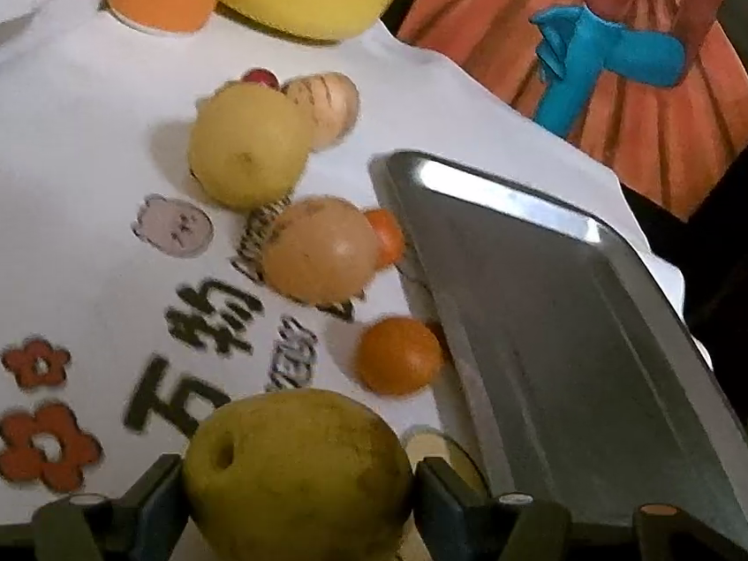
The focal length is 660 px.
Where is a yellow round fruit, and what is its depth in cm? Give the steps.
Location: (297, 482)
Endpoints: (191, 510), (410, 476)
Size in pixels = √((410 − 191)² + (510 − 476)²) = 222 px
Actual size ≈ 4.5 cm
Distance = focal length × actual size / size in pixels = 660 × 4.5 / 222 = 13.4 cm
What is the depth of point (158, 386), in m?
0.206
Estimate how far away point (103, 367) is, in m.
0.202
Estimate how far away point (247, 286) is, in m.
0.262
